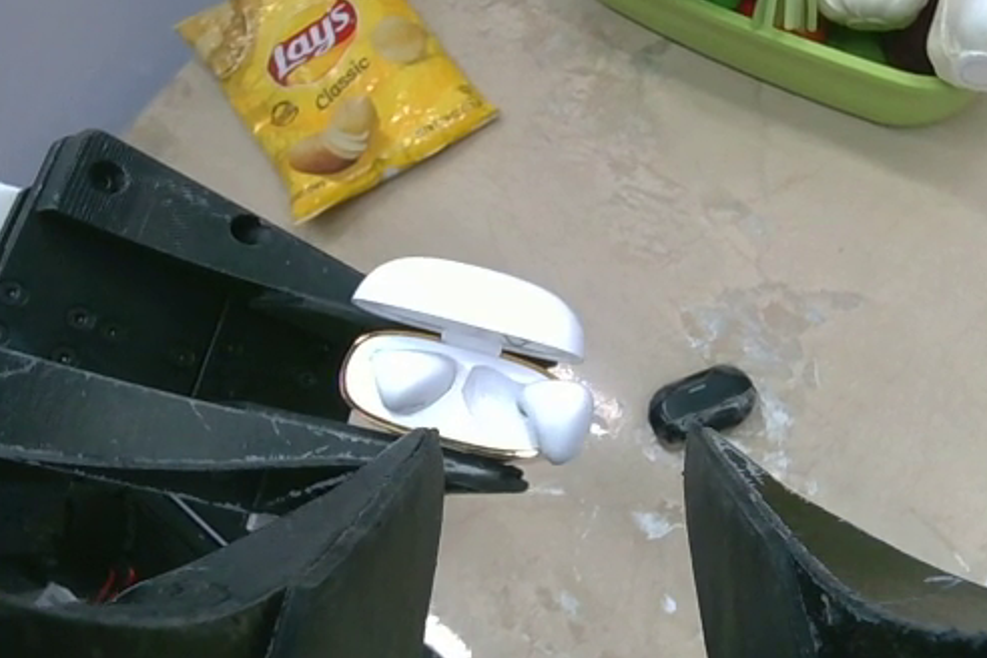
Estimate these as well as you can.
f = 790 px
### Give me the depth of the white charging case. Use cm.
17.0

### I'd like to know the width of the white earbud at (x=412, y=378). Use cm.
1.7

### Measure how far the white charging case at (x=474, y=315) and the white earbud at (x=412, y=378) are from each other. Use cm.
2.0

